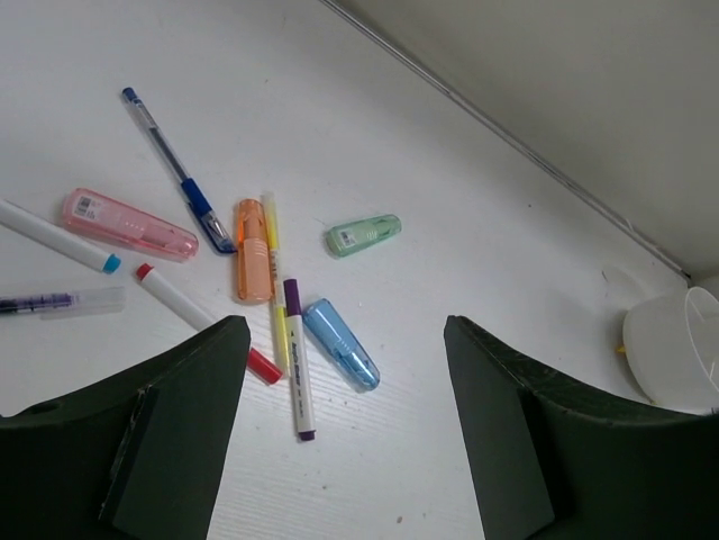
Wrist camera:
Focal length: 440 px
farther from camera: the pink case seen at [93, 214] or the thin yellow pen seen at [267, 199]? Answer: Out of the pink case seen at [93, 214] and the thin yellow pen seen at [267, 199], the one further from the camera is the thin yellow pen.
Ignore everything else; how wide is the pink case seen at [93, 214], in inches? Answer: The real-world width of the pink case seen at [93, 214] is close to 1.0 inches.
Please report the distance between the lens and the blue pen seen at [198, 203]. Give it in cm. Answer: Measured from the camera, the blue pen seen at [198, 203] is 32.8 centimetres away.
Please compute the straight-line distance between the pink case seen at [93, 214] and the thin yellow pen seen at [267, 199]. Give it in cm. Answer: The straight-line distance between the pink case seen at [93, 214] and the thin yellow pen seen at [267, 199] is 13.1 centimetres.
